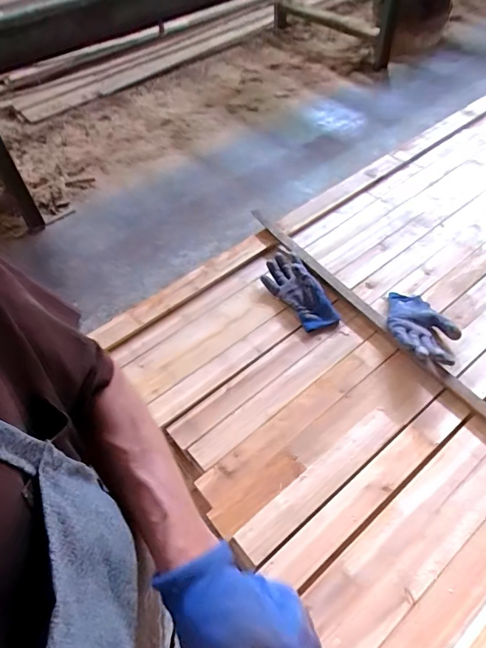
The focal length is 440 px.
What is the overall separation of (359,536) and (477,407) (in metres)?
0.338

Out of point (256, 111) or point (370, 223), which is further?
point (256, 111)

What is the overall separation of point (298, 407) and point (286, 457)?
0.105 metres

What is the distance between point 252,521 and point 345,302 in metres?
0.503

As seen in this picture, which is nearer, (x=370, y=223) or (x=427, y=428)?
(x=427, y=428)

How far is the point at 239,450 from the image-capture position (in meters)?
0.796

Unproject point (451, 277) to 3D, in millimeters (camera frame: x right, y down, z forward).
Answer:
(488, -110, 1022)

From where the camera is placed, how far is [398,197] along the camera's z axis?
3.934 feet

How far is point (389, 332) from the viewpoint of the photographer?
0.907 m

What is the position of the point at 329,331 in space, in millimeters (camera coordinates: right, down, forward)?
(186, 15, 945)

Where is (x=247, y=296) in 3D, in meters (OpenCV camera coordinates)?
(0.009, -0.064, 1.009)

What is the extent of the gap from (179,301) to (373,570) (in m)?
0.667

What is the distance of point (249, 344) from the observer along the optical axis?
3.066ft

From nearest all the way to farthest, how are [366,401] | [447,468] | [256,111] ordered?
[447,468] → [366,401] → [256,111]

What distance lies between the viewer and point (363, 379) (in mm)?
873

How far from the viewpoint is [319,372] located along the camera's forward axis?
2.906ft

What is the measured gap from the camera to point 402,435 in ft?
2.599

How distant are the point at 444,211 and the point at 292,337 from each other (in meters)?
0.571

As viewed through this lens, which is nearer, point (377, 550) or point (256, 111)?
point (377, 550)

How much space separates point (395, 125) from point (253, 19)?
102.3 cm

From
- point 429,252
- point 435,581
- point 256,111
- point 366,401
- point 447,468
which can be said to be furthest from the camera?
point 256,111

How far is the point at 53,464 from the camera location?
286 mm

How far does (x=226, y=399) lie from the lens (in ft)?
2.824
